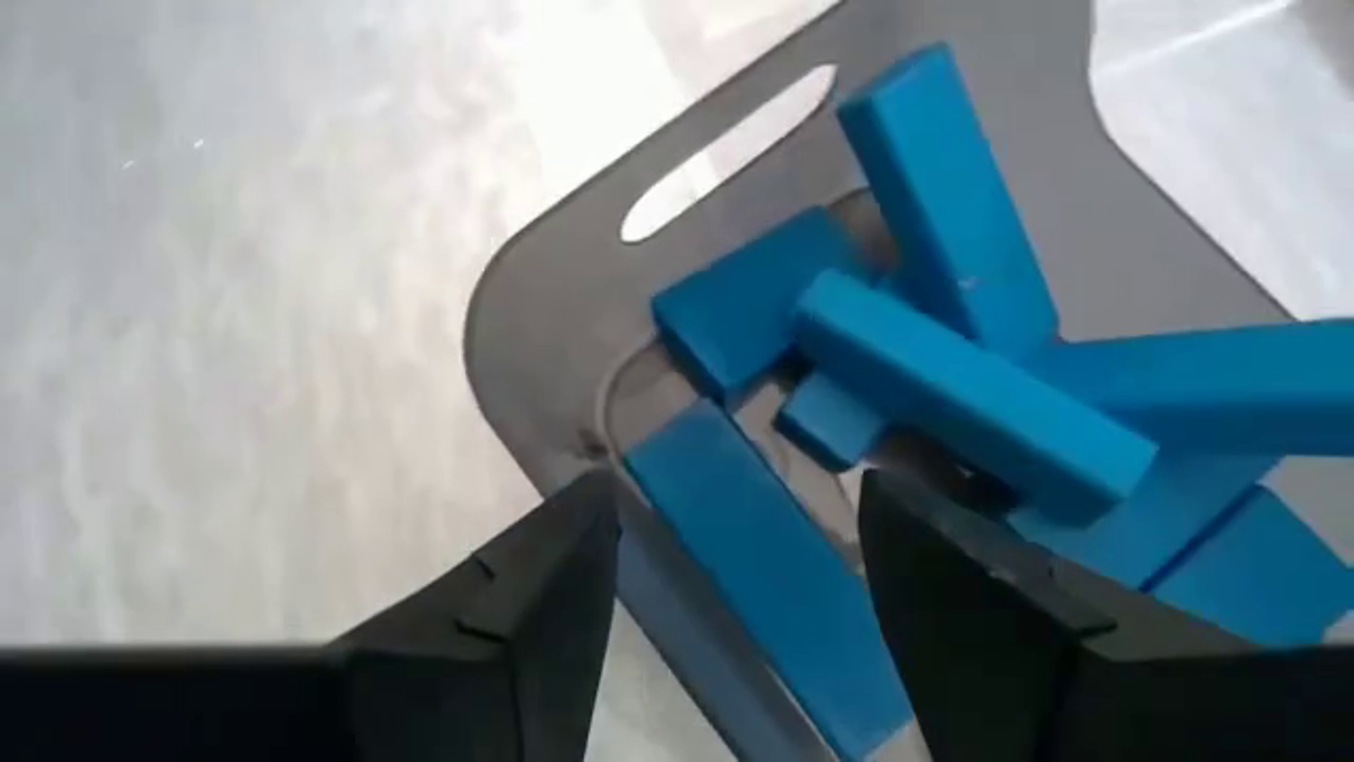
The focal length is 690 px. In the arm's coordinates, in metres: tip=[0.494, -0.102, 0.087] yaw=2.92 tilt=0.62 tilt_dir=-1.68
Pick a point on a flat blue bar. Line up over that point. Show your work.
Flat blue bar: pixel (730, 519)
Where the gripper would land: (738, 520)
Gap right in the picture ≈ -0.001 m
Gap up in the picture ≈ 0.001 m
Picture right, in the arm's axes = (cos(yaw), sin(yaw)) = (cos(2.92), sin(2.92)) = (-0.976, 0.220)
Picture up, in the arm's axes = (-sin(yaw), cos(yaw)) = (-0.220, -0.976)
Move = gap right * picture right + gap up * picture up = -0.001 * (-0.976, 0.220) + 0.001 * (-0.220, -0.976) = (0.001, -0.001) m
Target = tip + move = (0.494, -0.102) + (0.001, -0.001) = (0.495, -0.103) m
Distance to move = sqrt(0.001^2 + (-0.001)^2) = 0.001 m
Lined up to begin with (within 0.02 m)? 0.001 < 0.02, so yes
